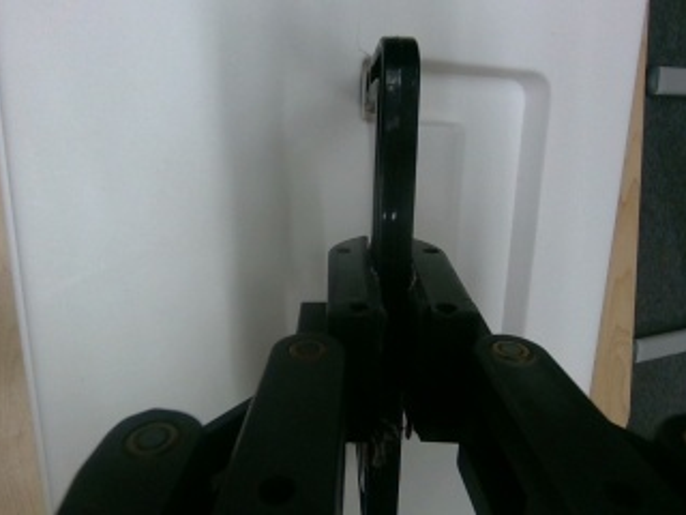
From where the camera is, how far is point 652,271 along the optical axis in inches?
52.36

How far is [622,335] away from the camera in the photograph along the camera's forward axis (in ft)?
1.419

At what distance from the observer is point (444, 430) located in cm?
8.2

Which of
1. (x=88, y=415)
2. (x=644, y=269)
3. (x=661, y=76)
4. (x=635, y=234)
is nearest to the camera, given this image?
(x=88, y=415)

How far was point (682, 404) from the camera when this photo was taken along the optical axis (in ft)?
4.900

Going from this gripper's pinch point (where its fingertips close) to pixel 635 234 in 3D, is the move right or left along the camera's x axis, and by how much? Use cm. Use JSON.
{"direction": "right", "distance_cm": 25.3}

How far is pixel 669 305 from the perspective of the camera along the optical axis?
54.46 inches

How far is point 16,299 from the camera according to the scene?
0.240 metres

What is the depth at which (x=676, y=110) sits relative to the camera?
49.50 inches

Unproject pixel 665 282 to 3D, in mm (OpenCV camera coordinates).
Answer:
(936, 72, 1358)

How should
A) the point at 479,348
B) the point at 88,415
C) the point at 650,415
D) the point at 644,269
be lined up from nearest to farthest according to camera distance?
1. the point at 479,348
2. the point at 88,415
3. the point at 644,269
4. the point at 650,415

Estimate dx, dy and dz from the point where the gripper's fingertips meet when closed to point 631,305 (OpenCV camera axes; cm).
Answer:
(25.7, 3.8, 31.7)

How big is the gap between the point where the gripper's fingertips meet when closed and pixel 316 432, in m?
0.058

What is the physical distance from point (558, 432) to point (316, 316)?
0.048m

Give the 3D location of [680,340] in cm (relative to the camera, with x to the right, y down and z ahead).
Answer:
(99.9, 24.4, 138.5)

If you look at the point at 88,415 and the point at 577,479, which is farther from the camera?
the point at 88,415

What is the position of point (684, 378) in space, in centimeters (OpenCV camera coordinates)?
(107.6, 38.1, 147.2)

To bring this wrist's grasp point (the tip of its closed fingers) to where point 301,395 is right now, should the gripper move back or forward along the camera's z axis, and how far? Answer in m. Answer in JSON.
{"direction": "back", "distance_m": 0.049}

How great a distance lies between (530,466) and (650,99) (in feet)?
4.805

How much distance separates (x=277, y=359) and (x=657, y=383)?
1.707 metres

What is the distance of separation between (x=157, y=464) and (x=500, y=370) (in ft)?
0.158

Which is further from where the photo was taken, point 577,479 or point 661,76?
point 661,76

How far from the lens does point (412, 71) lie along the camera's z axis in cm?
8.3

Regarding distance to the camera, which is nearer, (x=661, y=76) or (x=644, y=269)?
(x=661, y=76)

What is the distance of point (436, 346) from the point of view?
7.9 cm

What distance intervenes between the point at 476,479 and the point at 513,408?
1.8cm
